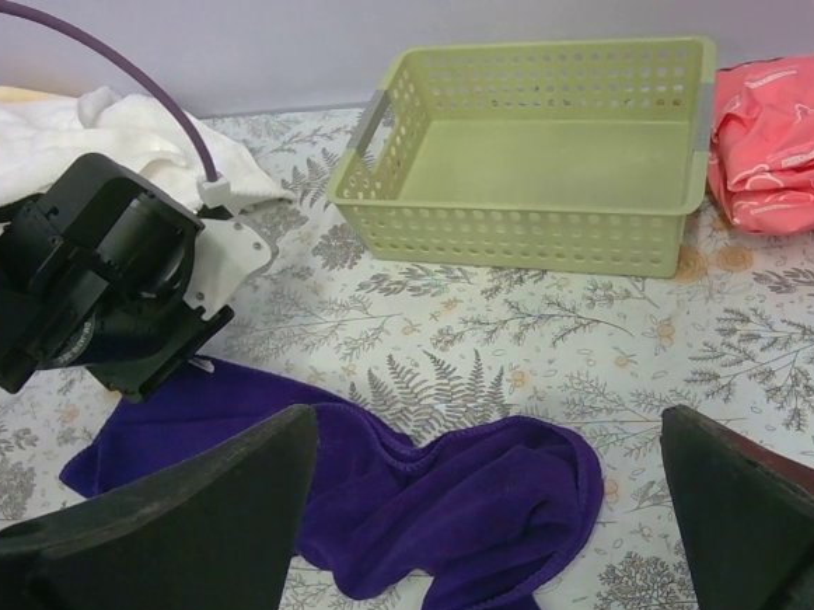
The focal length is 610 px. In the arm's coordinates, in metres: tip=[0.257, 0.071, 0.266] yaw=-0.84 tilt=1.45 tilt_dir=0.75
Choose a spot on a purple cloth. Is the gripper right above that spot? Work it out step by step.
Purple cloth: pixel (470, 511)
Going straight down, the gripper lands at: (578, 603)
Gap right in the image ≈ -0.057 m
Gap up in the image ≈ 0.046 m
Image right, in the arm's axes = (cos(yaw), sin(yaw)) = (cos(-0.84), sin(-0.84)) = (0.667, -0.745)
Image up, in the arm's axes = (-sin(yaw), cos(yaw)) = (0.745, 0.667)
Move = gap right * image right + gap up * image up = -0.057 * (0.667, -0.745) + 0.046 * (0.745, 0.667) = (-0.004, 0.073) m
Goal = tip + move = (0.257, 0.071) + (-0.004, 0.073) = (0.253, 0.144) m
Length of the move = sqrt((-0.004)^2 + 0.073^2) = 0.073 m
Lined up (within 0.02 m)? 0.073 >= 0.02, so no
